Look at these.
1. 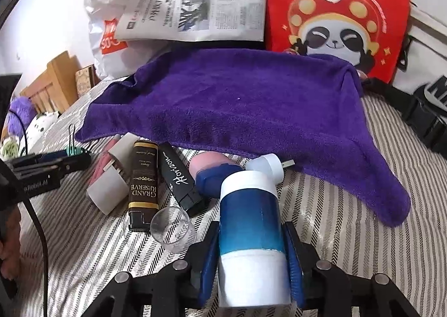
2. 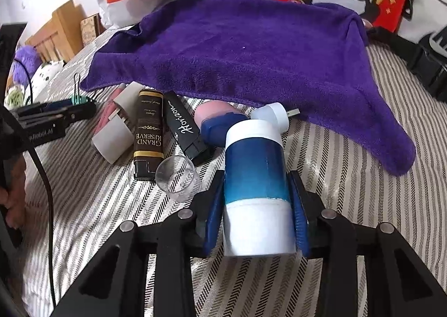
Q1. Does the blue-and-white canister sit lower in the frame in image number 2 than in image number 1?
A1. No.

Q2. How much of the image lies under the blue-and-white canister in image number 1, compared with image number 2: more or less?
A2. Less.

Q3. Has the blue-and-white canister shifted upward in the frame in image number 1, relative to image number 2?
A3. No.

